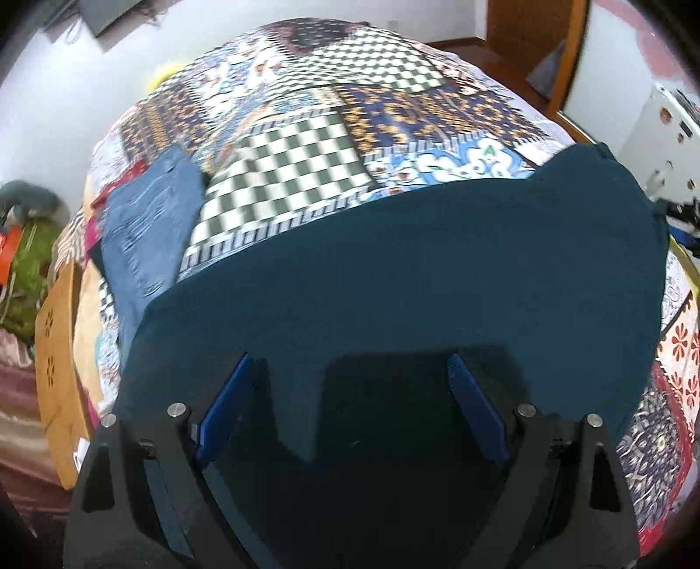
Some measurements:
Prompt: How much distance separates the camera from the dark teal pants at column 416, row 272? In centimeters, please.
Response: 13.0 cm

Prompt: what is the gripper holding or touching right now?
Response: looks like a dark teal cloth

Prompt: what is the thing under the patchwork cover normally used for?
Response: it's a bed, so it's normally used for sleeping or resting on.

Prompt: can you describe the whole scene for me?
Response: a gripper with two dark fingers is over a big piece of dark teal fabric on a bed. the bed has a patchwork cover with checks and floral patterns, and some blue denim lies on the left. there are pale walls behind it and some brown wood near the top right.

